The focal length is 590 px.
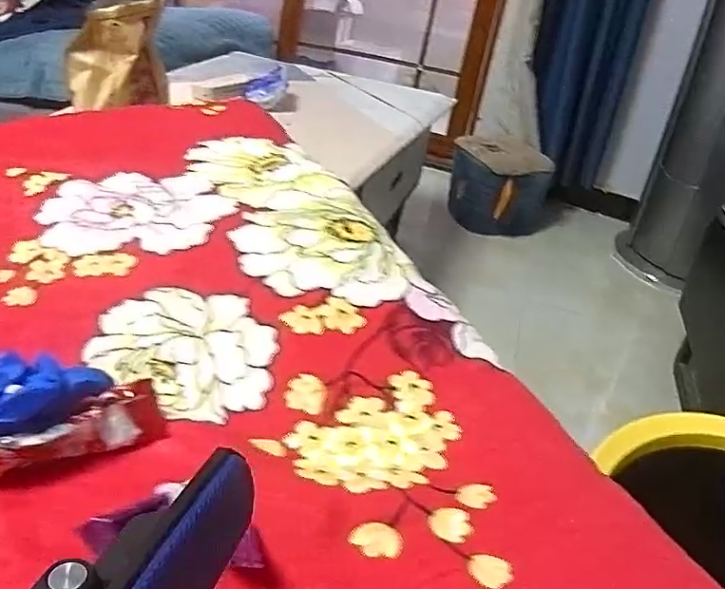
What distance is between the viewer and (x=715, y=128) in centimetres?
142.7

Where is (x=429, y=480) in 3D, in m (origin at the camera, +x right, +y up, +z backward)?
(0.029, -0.087, -0.263)

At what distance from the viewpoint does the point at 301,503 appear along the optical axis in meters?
0.242

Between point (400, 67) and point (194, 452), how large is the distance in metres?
2.281

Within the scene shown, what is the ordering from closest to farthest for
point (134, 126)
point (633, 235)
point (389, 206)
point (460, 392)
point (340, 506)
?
1. point (340, 506)
2. point (460, 392)
3. point (134, 126)
4. point (389, 206)
5. point (633, 235)

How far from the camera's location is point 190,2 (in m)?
2.398

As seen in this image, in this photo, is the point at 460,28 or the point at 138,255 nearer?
the point at 138,255

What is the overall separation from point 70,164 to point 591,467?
503 mm

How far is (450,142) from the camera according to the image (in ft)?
7.453

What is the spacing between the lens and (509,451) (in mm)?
280

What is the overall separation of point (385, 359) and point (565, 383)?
3.391ft

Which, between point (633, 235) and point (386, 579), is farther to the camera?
point (633, 235)

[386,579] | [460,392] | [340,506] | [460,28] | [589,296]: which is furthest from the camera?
[460,28]

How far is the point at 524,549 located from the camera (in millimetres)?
228

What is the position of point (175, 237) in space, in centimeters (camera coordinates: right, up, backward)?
(-13.7, 4.1, -40.9)

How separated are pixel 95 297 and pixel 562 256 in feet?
5.332

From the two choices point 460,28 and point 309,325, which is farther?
point 460,28

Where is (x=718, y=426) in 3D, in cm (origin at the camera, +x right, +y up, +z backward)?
(28.3, -10.9, -40.0)

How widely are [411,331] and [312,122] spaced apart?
91.1 cm

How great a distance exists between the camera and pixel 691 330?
1.162 metres

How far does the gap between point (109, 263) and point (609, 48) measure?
6.045 ft

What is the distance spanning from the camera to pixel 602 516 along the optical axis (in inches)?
9.78

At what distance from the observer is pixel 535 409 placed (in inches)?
12.34
